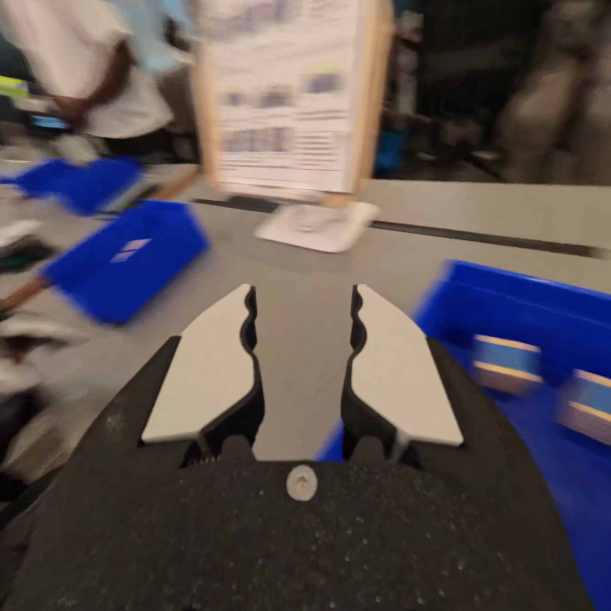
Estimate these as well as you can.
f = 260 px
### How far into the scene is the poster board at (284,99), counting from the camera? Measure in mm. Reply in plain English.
366 mm.

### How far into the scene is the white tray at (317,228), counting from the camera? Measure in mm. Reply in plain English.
540 mm.

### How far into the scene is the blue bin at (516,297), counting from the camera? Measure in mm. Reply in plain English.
246 mm.

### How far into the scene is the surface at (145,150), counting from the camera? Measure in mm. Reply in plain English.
1201 mm.

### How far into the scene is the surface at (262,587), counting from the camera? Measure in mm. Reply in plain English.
38 mm.

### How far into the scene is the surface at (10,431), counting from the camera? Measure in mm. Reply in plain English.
428 mm.

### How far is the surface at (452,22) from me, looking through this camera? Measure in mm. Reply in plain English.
That's 1141 mm.

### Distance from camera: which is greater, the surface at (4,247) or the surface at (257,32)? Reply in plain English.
Looks like the surface at (4,247).

